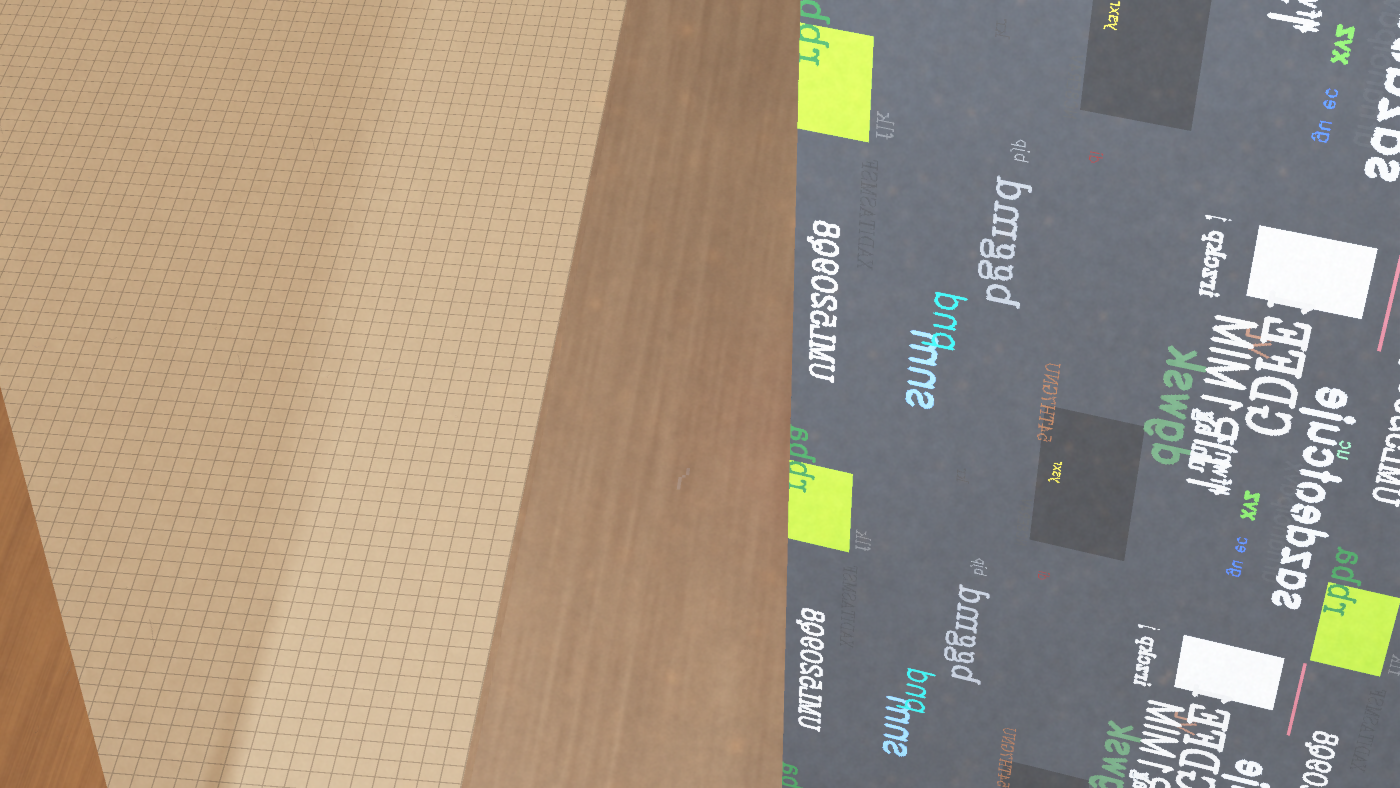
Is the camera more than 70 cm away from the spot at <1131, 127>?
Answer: No.
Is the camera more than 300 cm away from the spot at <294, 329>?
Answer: No.
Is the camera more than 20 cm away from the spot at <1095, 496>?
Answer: Yes.
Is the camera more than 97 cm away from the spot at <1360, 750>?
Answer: No.
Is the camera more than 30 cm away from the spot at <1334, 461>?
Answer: Yes.
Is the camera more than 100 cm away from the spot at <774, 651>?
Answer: No.
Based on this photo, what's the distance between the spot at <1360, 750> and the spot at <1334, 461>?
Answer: 6.2 cm.
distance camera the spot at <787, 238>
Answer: 65.2 cm.
